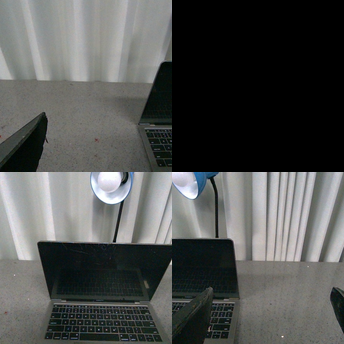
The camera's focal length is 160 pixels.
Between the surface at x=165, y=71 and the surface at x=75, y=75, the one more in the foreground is the surface at x=165, y=71.
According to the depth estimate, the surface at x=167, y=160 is 323 mm from the camera.
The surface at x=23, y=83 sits 608 mm from the camera.
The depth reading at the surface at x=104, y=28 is 514 mm.
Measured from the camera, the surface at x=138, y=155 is 343 mm away.
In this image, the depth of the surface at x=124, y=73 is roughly 600 mm.
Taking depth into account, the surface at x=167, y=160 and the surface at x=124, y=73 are 350 mm apart.
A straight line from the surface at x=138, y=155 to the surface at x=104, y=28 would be 393 mm long.
